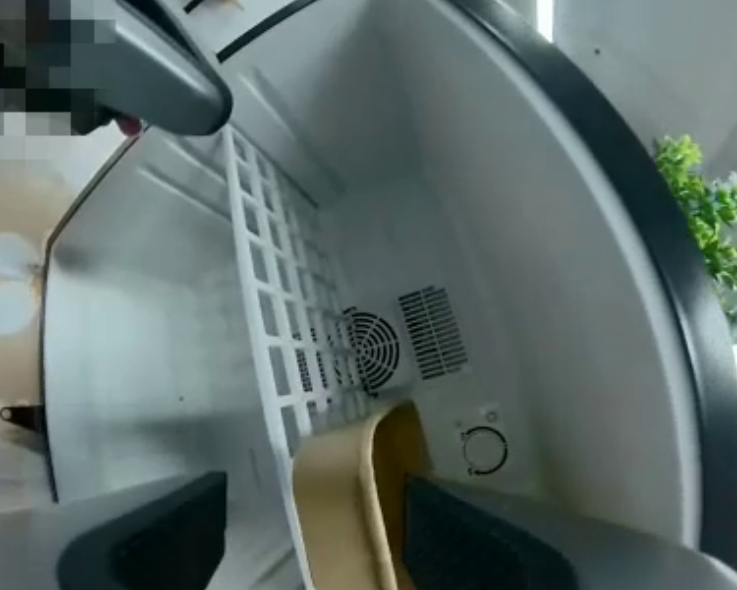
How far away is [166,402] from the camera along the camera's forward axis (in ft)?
0.97

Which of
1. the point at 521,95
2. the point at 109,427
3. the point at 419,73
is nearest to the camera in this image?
the point at 521,95

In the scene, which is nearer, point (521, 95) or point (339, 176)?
point (521, 95)

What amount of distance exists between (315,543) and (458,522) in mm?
96

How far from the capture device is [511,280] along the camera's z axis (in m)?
0.20

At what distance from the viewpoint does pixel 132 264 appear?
1.004 ft

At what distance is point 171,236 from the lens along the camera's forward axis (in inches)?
11.80

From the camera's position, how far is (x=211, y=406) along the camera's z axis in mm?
343

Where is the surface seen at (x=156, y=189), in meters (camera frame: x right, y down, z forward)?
(-0.195, -0.107, 0.234)

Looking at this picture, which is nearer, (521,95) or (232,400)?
(521,95)

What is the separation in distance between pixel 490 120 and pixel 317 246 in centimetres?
21.1

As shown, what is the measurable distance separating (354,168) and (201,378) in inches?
12.95

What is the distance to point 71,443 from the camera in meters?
0.17

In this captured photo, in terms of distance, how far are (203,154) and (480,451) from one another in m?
0.36

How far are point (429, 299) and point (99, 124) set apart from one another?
0.29 meters

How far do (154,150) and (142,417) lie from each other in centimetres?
28.5

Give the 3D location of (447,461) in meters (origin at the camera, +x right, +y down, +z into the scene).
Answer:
(0.080, 0.154, 0.257)

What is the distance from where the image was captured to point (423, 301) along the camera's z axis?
301mm

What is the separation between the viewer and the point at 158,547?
0.04 m

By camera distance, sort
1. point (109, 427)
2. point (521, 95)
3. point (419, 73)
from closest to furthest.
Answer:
point (521, 95), point (419, 73), point (109, 427)

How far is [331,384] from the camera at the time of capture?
21.7 cm

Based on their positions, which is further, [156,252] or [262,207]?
[156,252]

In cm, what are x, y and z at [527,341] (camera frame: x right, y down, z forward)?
(11.4, 3.0, 20.4)
